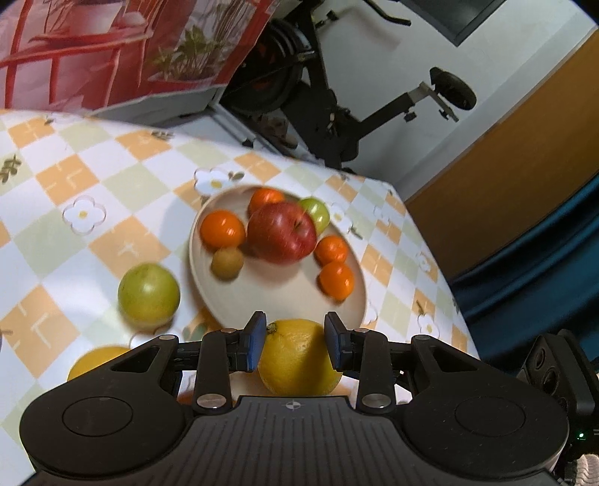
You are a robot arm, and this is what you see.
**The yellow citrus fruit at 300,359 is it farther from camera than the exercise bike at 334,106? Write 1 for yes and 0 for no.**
0

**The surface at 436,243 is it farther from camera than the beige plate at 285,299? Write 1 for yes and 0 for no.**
1

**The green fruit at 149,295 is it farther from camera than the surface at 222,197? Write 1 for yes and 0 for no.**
0

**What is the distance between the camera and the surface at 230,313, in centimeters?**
That's 23.5 cm.

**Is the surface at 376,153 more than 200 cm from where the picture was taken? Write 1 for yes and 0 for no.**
0

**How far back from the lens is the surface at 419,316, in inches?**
Roughly 15.4 in from the viewpoint.

